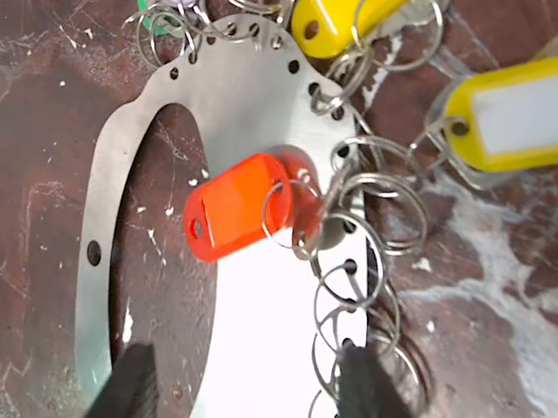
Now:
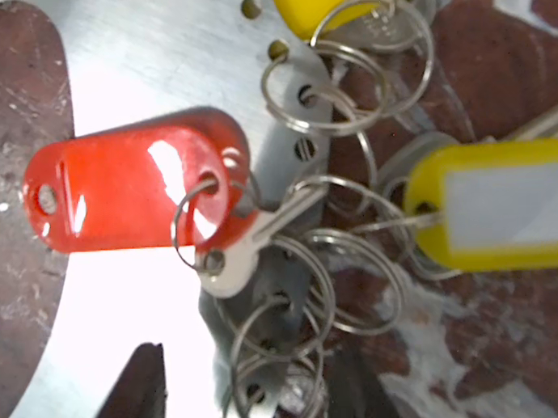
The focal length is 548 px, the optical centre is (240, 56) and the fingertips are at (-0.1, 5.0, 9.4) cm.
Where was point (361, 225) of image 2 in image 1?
[427, 160]
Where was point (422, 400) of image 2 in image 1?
[498, 300]
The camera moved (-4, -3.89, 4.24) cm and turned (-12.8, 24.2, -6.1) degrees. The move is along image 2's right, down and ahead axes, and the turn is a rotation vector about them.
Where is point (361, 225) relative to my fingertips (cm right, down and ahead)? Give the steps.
Same point in image 1: (427, 160)
Lens distortion: small
Corrected for the turn = (427, 160) rotated by (12.8, -24.2, 6.1) degrees = (182, 39)
Parallax in y = 39 - 225 = -186 px
Pixels from centre = 39 - 56 = -17 px
Depth = (focal length * move down - pixels from centre * move ahead) / parallax = (548 * (-3.89) - (-17) * 4.24) / (-186) = (-2131.72 - (-72.08)) / (-186) = -2059.64 / (-186) = 11.1 cm
Right of the camera ≈ 2.5 cm
Down from the camera ≈ 3.2 cm
Offset = (right, down, depth) - fingertips = (2.5, 3.2, 11.1) - (-0.1, 5.0, 9.4) = (2.6, -1.8, 1.7) cm
Between the fingers? no
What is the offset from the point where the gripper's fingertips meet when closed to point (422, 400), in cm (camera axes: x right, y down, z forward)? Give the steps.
Same point in image 1: (498, 300)
Lens distortion: small
Corrected for the turn = (498, 300) rotated by (12.8, -24.2, 6.1) degrees = (224, 160)
Parallax in y = 160 - 400 = -240 px
Pixels from centre = 160 - 56 = 104 px
Depth = (focal length * move down - pixels from centre * move ahead) / parallax = (548 * (-3.89) - 104 * 4.24) / (-240) = (-2131.72 - 440.96) / (-240) = -2572.68 / (-240) = 10.7 cm
Right of the camera ≈ 3.6 cm
Down from the camera ≈ 6.3 cm
Offset = (right, down, depth) - fingertips = (3.6, 6.3, 10.7) - (-0.1, 5.0, 9.4) = (3.7, 1.3, 1.3) cm
Between the fingers? maybe
